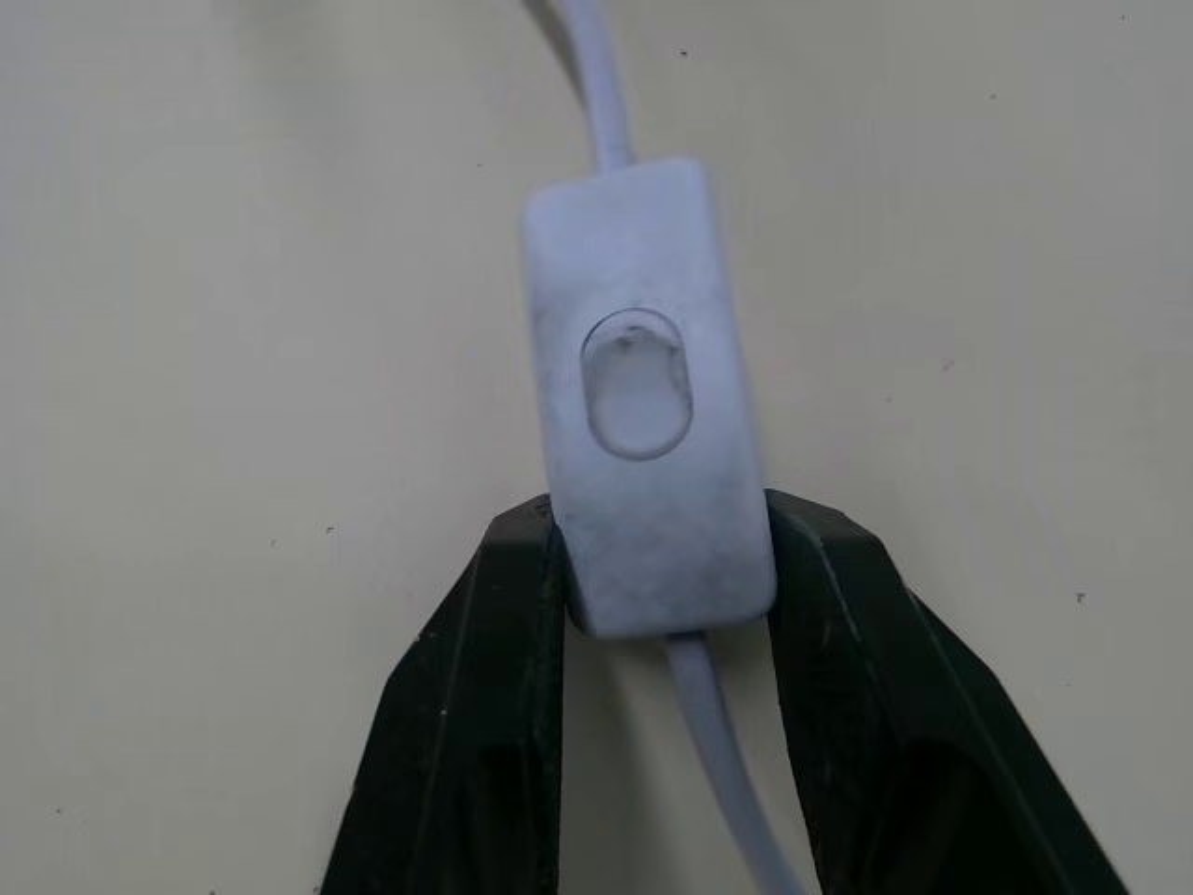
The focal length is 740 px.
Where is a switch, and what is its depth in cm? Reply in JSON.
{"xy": [644, 394], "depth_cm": 8.3}
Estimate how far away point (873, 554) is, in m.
0.07
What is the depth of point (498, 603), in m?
0.07
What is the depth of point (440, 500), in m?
0.11
